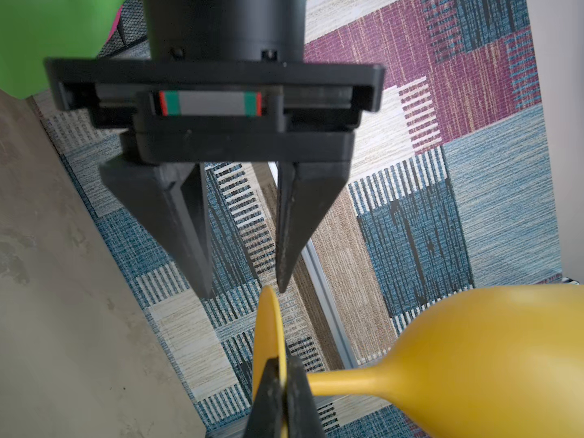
Prompt: Hey, which is nearer the camera, pixel x=327, y=146 or pixel x=408, y=218?
Response: Pixel x=327, y=146, it seems.

Prompt: Pixel x=214, y=102: less than 10 centimeters from camera?
Response: yes

Prompt: what is distance of pixel x=315, y=9 to the camera
Response: Looks like 52.7 centimeters.

Prompt: If I'm looking through this camera, how far away is pixel x=322, y=1?
Response: I'd say 52.4 centimeters.

Prompt: Estimate the true distance between pixel x=327, y=146 and pixel x=408, y=218.
Response: About 59.1 centimeters apart.

